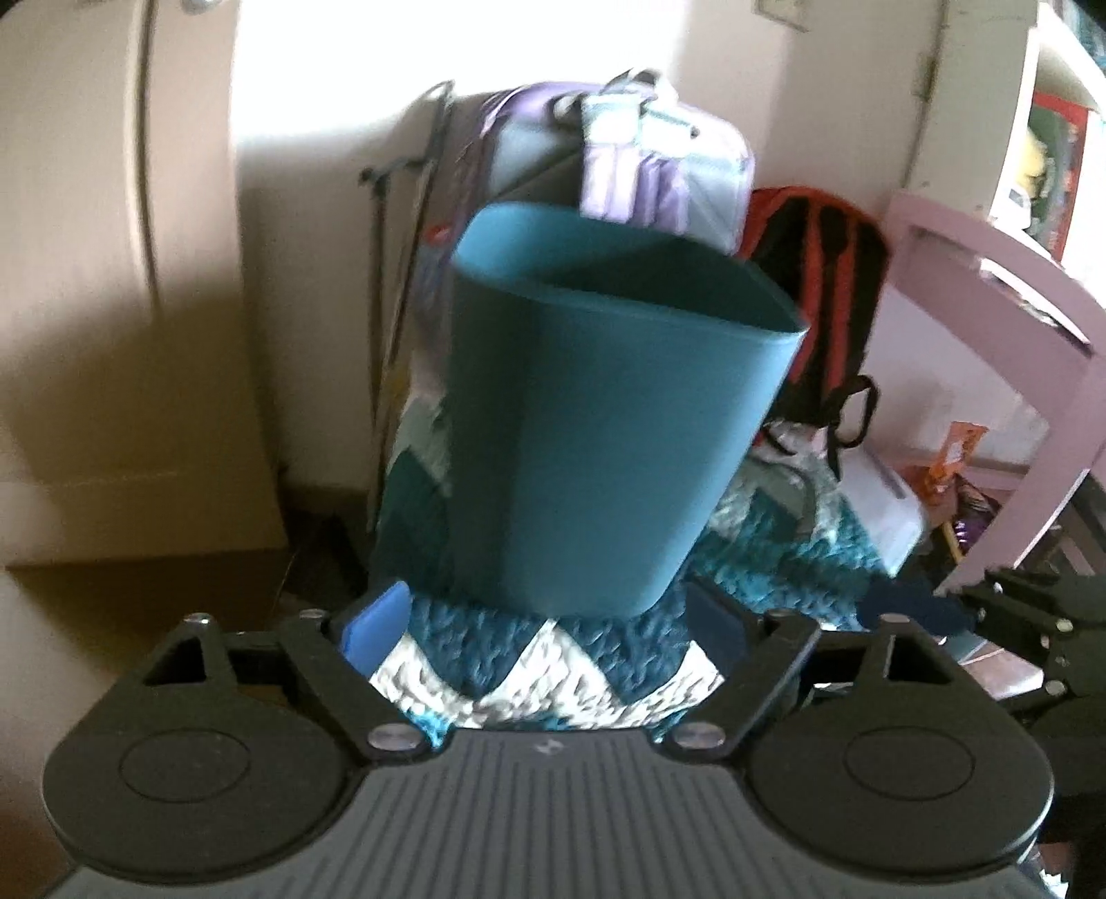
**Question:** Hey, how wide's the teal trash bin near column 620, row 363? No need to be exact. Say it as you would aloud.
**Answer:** nineteen centimetres

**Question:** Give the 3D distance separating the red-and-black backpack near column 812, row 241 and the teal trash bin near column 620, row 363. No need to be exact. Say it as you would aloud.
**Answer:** fifty-four centimetres

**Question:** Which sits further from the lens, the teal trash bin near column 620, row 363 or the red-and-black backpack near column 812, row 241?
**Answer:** the red-and-black backpack

